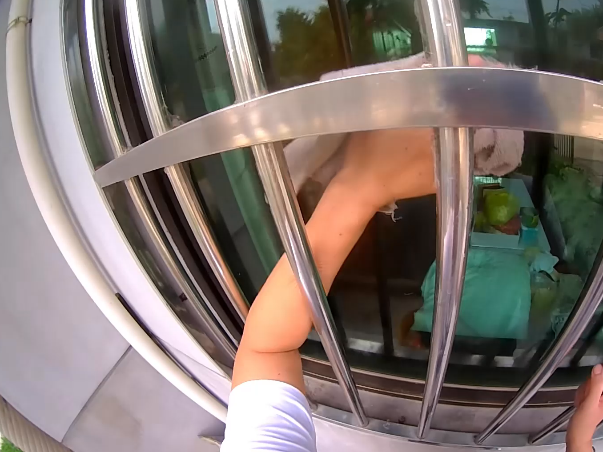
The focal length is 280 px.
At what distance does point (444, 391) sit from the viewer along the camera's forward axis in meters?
0.436

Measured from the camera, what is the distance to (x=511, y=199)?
156.0 centimetres

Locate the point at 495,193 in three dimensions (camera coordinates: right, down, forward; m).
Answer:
(1.404, -0.260, 1.636)

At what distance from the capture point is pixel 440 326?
0.632ft

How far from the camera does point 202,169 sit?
560 mm

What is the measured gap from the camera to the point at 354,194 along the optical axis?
23.0cm

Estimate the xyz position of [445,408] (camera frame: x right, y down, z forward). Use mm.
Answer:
(291, 387, 423)

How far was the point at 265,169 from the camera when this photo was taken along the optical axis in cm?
19.0

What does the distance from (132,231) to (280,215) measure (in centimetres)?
48.4

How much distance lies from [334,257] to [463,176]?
147 mm

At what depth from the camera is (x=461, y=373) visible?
490mm

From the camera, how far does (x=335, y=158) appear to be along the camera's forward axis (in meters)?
0.262

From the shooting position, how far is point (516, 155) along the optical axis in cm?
15.6

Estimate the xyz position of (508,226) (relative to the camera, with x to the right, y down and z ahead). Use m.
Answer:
(1.425, -0.016, 1.508)
